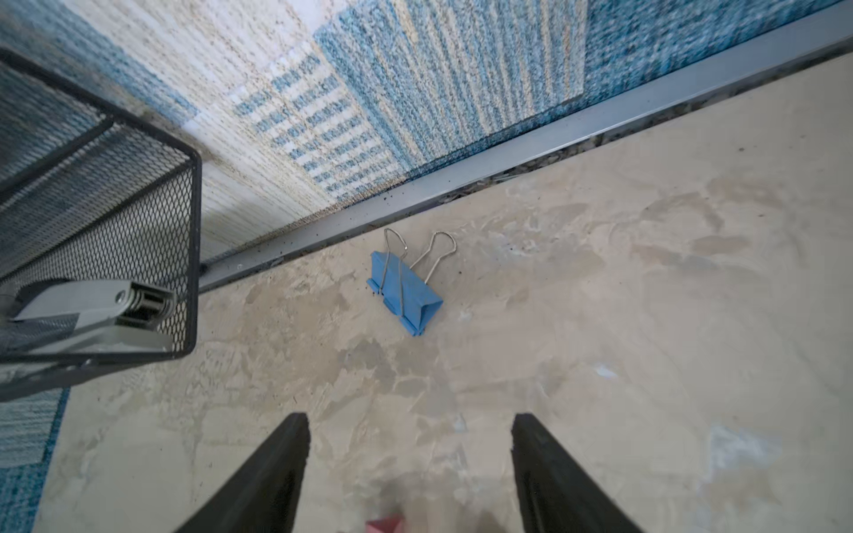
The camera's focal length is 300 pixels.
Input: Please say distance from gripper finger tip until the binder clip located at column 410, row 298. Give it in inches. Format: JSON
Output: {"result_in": 3.3}
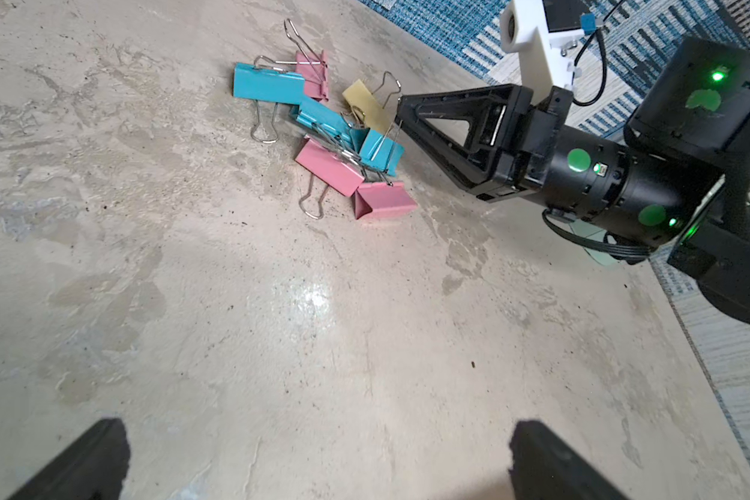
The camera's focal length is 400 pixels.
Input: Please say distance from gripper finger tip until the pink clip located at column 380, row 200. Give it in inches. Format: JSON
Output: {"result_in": 8.6}
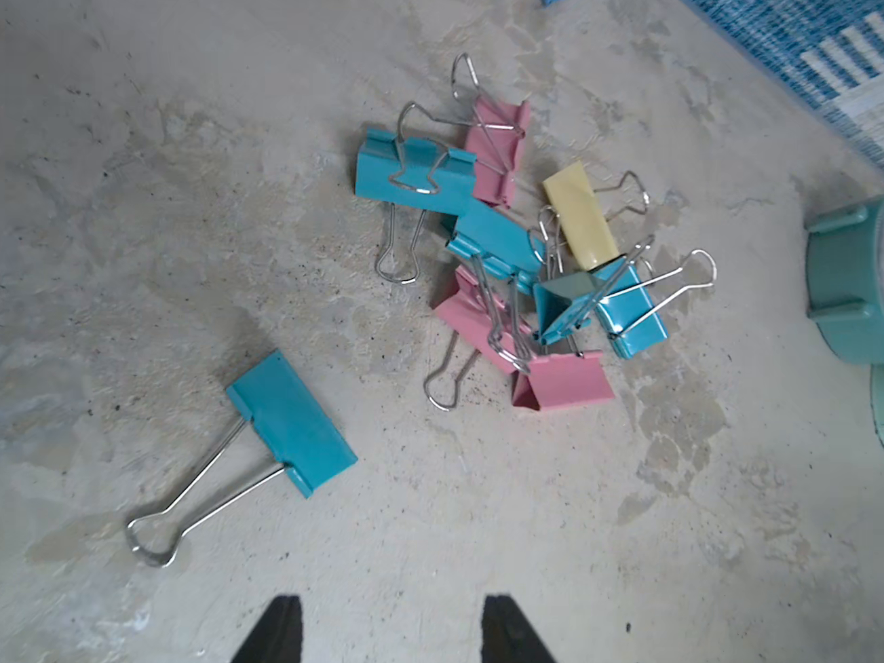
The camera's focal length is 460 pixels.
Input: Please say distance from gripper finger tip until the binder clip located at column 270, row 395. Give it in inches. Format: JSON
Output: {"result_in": 3.9}
